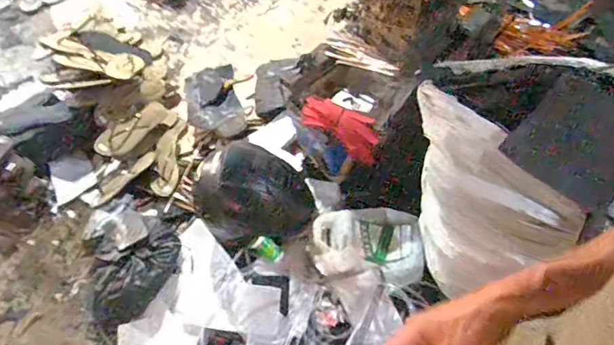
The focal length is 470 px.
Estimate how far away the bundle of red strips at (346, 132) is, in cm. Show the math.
Edges: (302, 105), (376, 148)
Real span ≈ 25.2 cm
Span in the image = √((376 − 302)² + (148 − 105)²) = 86 px
Depth = focal length × real span ÷ span in the image = 470 × 25.2 ÷ 86 = 137.7 cm
